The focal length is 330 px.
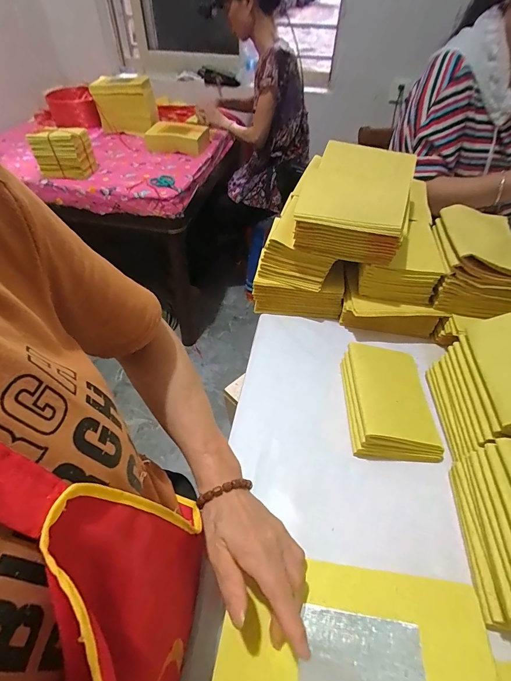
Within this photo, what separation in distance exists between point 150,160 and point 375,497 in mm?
1506

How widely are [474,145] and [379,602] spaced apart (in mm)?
985

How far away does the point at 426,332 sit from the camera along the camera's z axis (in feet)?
2.020

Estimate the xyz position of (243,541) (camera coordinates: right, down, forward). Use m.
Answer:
(-0.010, 0.169, 0.281)

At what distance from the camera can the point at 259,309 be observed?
65.8 cm

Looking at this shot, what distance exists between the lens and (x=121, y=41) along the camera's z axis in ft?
6.260

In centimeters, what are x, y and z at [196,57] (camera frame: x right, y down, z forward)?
(-32.1, -154.1, 181.7)

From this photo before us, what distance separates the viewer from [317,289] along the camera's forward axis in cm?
60.2

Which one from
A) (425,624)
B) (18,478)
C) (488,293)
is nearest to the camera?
(18,478)

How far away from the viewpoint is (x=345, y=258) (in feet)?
1.811

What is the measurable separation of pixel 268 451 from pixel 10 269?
17.43 inches

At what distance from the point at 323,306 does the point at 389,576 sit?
427 millimetres

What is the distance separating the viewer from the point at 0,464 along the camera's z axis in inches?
5.51

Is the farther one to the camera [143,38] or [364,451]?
[143,38]

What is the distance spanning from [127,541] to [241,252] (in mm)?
1981

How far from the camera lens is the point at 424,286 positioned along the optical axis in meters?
0.554

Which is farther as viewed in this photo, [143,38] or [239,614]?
[143,38]

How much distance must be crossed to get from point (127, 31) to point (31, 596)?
8.557 feet

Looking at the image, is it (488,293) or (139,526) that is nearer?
(139,526)

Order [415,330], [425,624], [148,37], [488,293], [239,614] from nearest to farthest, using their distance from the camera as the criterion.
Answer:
[239,614] → [425,624] → [488,293] → [415,330] → [148,37]

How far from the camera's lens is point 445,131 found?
784 mm

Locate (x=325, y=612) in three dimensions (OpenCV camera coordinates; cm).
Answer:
(6.4, 24.7, 30.4)

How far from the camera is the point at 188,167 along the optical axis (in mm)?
1355
